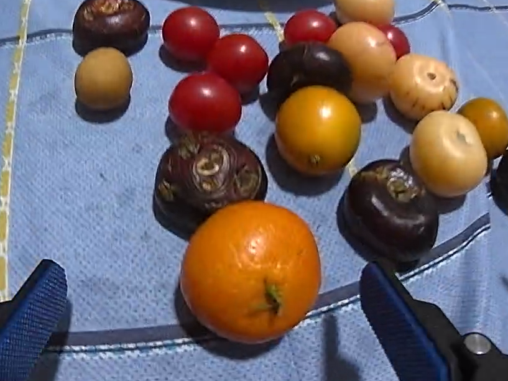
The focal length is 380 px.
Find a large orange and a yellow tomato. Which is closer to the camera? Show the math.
Large orange: pixel (250, 271), depth: about 10.3 cm
Yellow tomato: pixel (318, 129), depth: about 14.7 cm
Compare the depths: 10.3 < 14.7
Closer to the camera: large orange
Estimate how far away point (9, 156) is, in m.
0.160
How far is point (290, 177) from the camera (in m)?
0.169
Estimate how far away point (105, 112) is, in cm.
17.8
